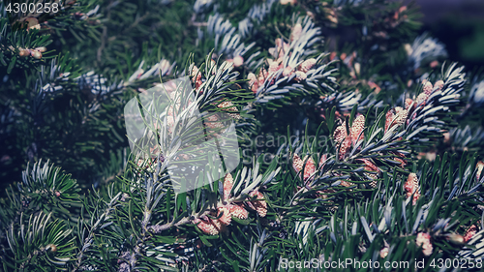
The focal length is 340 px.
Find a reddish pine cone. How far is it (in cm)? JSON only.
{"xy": [412, 187], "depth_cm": 22.8}
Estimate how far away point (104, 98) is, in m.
0.316
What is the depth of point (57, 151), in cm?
30.7
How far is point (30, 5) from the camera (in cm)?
26.7
